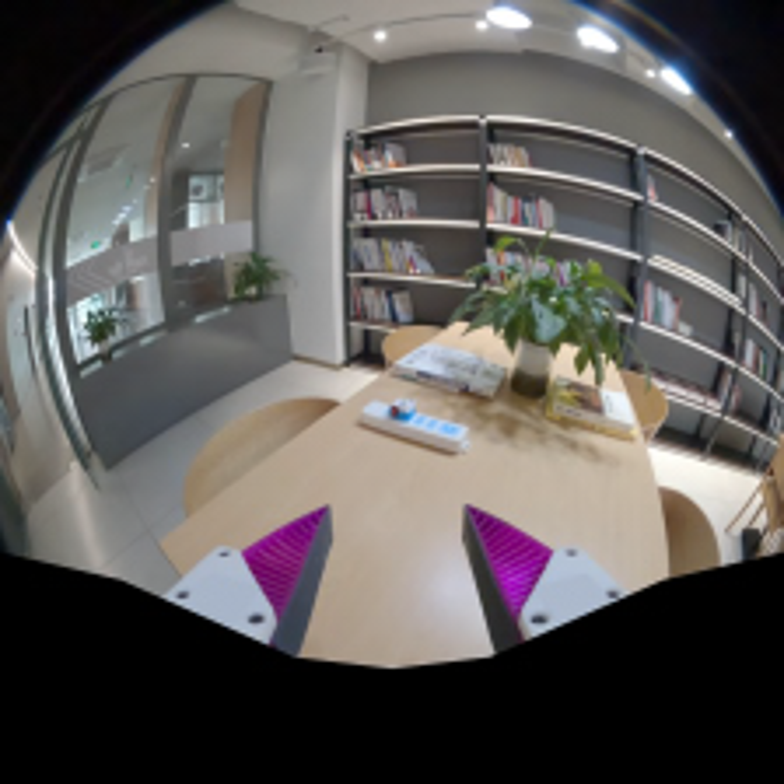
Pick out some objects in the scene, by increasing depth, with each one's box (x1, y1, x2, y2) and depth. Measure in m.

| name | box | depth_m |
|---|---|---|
| white power strip | [360, 402, 469, 452] | 0.510 |
| green potted plant | [452, 231, 634, 399] | 0.553 |
| book | [546, 378, 637, 441] | 0.583 |
| wooden chair | [182, 399, 340, 514] | 0.613 |
| book | [392, 343, 508, 399] | 0.765 |
| wooden chair | [382, 326, 441, 368] | 1.188 |
| book | [385, 144, 406, 168] | 1.781 |
| book | [364, 147, 385, 172] | 1.847 |
| book | [399, 189, 420, 217] | 1.959 |
| book | [371, 189, 388, 220] | 2.001 |
| book | [350, 189, 371, 220] | 2.078 |
| green potted plant | [234, 252, 284, 301] | 2.281 |

